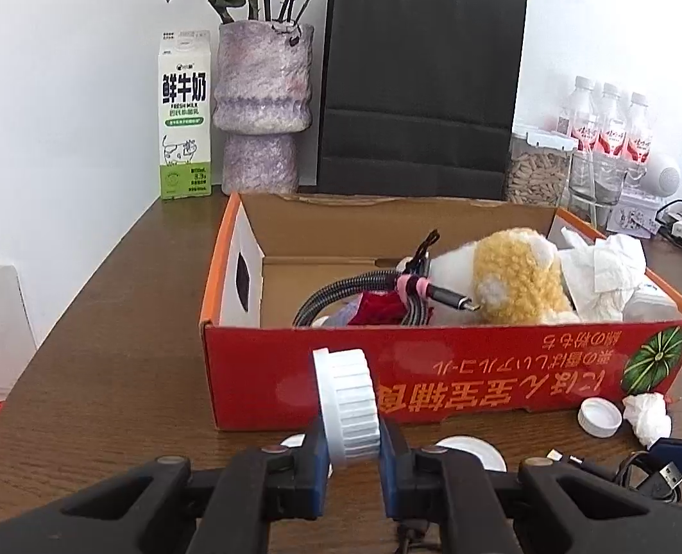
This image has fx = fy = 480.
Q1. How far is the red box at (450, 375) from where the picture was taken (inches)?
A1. 9.9 in

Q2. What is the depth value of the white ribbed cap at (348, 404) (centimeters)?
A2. 13.6 cm

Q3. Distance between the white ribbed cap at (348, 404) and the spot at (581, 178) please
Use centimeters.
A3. 62.9 cm

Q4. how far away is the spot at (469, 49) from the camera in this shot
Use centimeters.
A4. 56.6 cm

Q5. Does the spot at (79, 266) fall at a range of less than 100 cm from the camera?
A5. yes

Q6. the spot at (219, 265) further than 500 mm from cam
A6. no

